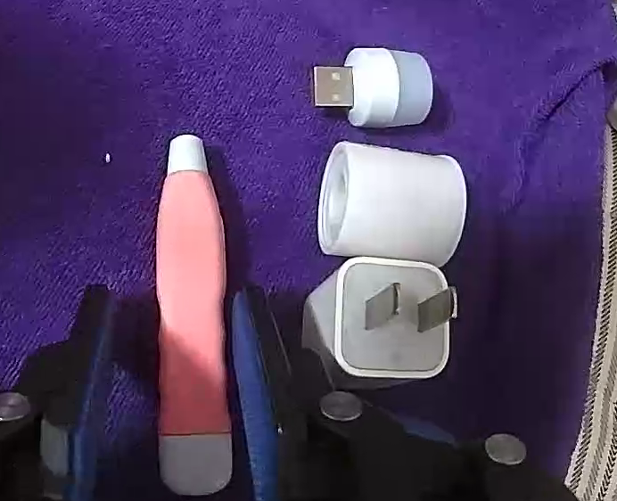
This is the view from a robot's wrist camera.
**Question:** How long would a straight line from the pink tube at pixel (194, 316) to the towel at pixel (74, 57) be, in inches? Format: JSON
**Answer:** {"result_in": 3.5}

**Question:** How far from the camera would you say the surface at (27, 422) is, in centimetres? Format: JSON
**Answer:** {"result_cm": 7.2}

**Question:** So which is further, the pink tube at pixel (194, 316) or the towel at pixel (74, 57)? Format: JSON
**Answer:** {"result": "towel"}

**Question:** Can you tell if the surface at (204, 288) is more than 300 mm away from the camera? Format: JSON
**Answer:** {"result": false}

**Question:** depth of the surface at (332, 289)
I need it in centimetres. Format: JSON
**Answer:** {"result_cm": 12.1}

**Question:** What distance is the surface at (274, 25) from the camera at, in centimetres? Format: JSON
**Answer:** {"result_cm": 16.8}

